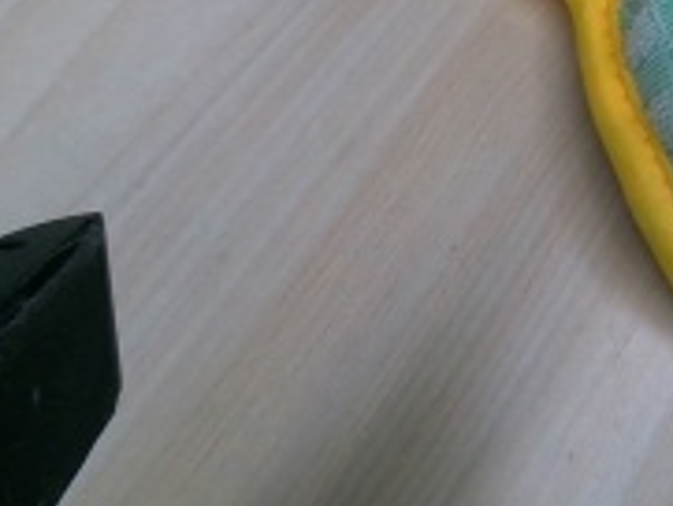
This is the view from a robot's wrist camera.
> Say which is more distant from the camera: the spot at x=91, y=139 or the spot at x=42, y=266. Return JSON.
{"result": "spot at x=91, y=139"}
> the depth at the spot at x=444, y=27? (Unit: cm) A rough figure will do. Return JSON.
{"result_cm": 18}
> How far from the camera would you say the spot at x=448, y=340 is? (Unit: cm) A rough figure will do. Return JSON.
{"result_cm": 17}
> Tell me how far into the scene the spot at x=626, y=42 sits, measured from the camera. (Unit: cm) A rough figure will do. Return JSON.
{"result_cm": 17}
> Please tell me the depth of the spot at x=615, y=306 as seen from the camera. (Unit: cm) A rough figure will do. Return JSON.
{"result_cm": 17}
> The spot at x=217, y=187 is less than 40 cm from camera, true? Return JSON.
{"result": true}
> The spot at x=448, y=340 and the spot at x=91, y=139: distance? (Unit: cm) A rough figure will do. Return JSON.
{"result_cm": 8}
